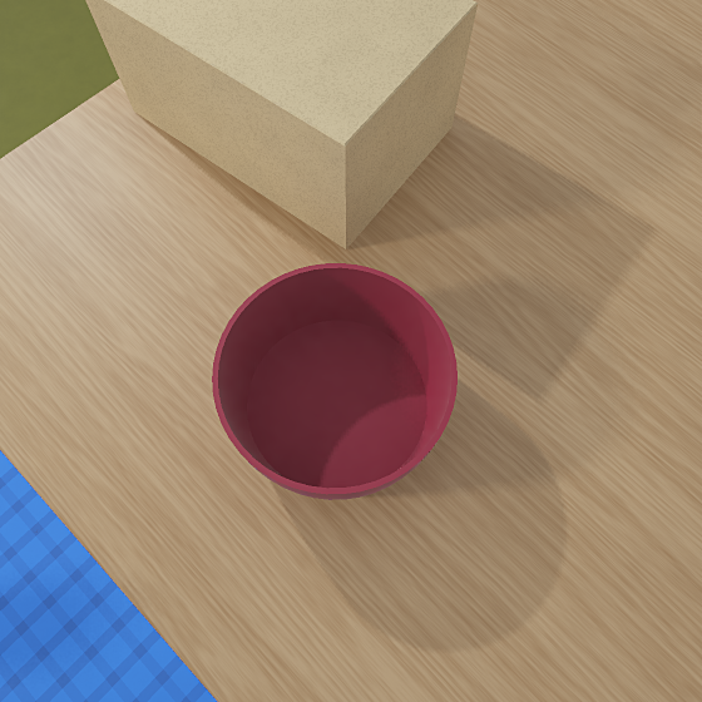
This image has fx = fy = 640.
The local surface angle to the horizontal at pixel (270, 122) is 90°.
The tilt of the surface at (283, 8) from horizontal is 0°.
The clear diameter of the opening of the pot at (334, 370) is 4.3 inches.
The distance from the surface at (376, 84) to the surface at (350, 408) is 6.4 inches.
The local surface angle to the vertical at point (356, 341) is 90°.
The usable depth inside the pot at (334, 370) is 1.9 inches.
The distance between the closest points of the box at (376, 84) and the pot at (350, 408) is 1.5 inches.
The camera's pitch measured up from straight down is 22°.
